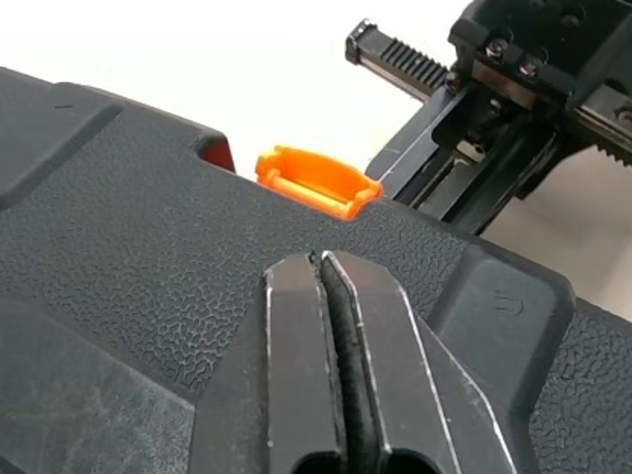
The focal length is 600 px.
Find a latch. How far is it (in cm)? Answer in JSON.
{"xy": [315, 176], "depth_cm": 14.2}
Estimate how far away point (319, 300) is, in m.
0.07
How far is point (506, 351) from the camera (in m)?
0.11
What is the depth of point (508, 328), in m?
0.12
